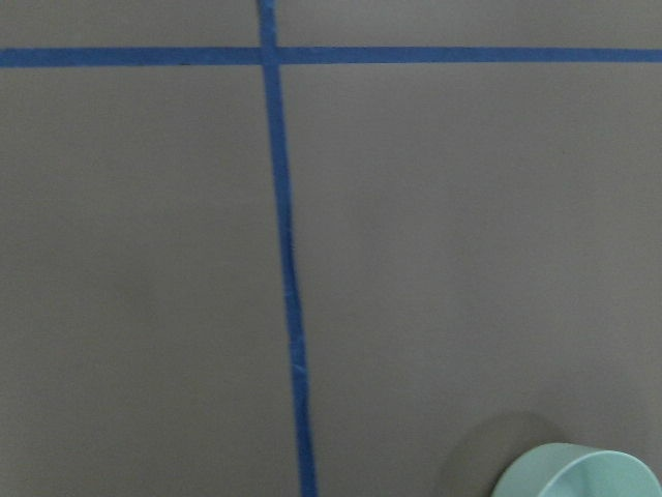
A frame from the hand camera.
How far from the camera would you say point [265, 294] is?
27.0 cm

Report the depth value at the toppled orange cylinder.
I can't tell, because I don't see any toppled orange cylinder.

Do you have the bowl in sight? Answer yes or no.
Yes

